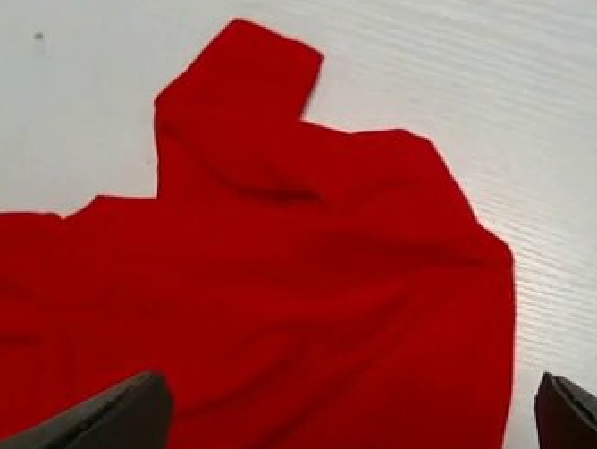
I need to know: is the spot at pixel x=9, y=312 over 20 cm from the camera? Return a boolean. True
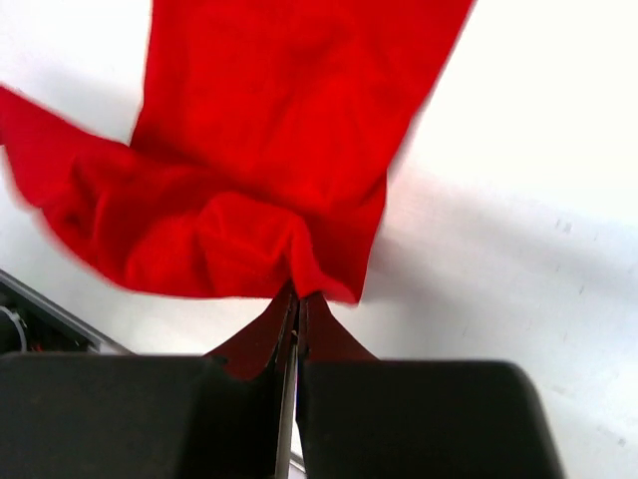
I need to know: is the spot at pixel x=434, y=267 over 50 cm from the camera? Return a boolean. False
